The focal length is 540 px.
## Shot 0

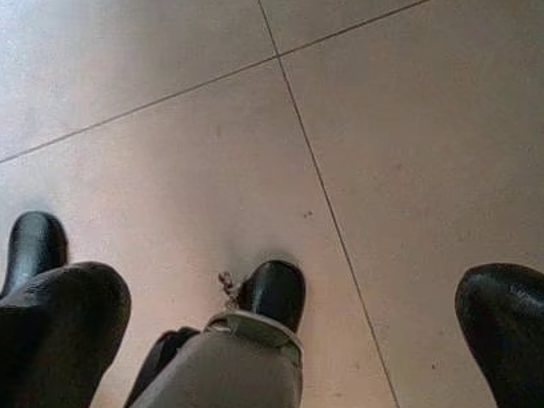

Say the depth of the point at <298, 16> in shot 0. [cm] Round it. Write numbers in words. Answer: Sixty-two centimetres
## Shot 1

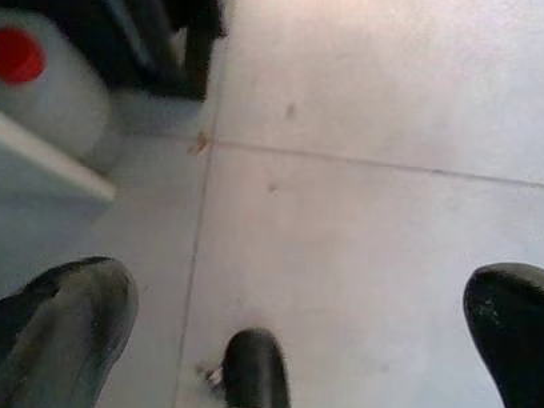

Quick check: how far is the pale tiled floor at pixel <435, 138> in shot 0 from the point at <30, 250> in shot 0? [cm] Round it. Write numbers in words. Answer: Forty-nine centimetres
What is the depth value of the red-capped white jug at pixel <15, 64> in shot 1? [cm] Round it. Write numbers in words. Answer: Forty-three centimetres
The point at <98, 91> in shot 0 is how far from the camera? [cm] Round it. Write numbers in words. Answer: Sixty-four centimetres
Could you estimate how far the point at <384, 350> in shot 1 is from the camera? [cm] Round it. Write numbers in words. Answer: Sixty-two centimetres
